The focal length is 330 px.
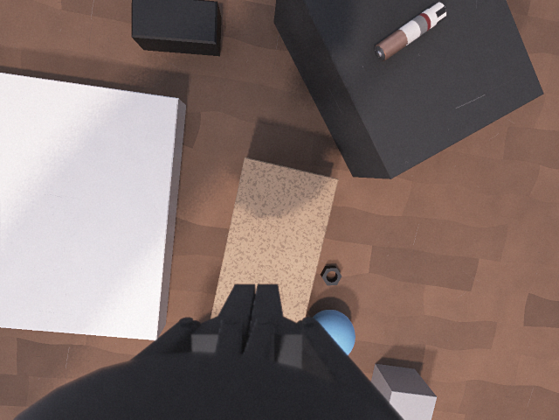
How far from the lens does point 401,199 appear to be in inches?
11.89

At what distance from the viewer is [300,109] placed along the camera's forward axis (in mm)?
286

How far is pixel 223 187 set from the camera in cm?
28.9

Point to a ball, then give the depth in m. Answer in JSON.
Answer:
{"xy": [338, 328], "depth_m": 0.272}

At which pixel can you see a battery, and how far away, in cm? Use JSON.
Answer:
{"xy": [410, 31], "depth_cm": 19.0}

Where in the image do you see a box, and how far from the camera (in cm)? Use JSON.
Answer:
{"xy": [277, 233], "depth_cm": 25.4}

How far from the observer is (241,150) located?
0.941 ft

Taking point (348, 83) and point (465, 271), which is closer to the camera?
point (348, 83)

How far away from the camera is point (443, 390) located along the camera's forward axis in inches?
12.92

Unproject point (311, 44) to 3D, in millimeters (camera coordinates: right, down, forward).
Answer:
(21, -111, 219)

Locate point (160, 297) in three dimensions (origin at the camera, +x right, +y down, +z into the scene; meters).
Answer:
(-0.098, 0.071, 0.268)

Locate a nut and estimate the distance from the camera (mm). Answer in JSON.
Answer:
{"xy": [334, 279], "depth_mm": 301}

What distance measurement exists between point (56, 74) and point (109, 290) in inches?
7.20

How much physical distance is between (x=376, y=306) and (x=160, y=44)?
0.295m

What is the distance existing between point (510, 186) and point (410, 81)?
18.1 cm

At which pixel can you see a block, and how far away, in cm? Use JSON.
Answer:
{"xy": [177, 26], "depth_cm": 24.4}

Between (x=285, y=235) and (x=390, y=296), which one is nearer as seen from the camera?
(x=285, y=235)

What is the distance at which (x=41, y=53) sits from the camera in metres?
0.267

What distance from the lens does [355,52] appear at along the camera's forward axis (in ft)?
0.655

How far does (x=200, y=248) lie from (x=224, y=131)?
0.348 ft

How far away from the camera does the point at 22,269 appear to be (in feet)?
0.843

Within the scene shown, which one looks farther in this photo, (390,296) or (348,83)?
(390,296)
